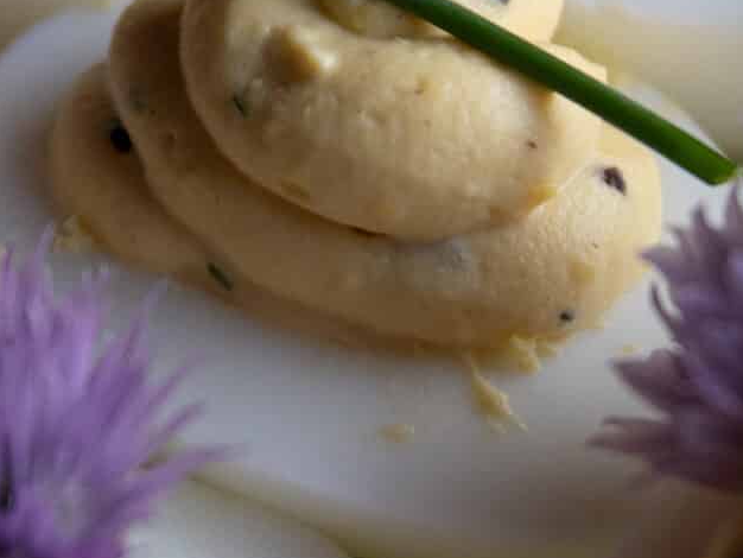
Question: Depth estimate for the creamy yellow mixture seen at <362, 130>, please. Measure in centimeters. Use a full sentence.
Answer: The creamy yellow mixture seen at <362, 130> is at a depth of 17.5 centimeters.

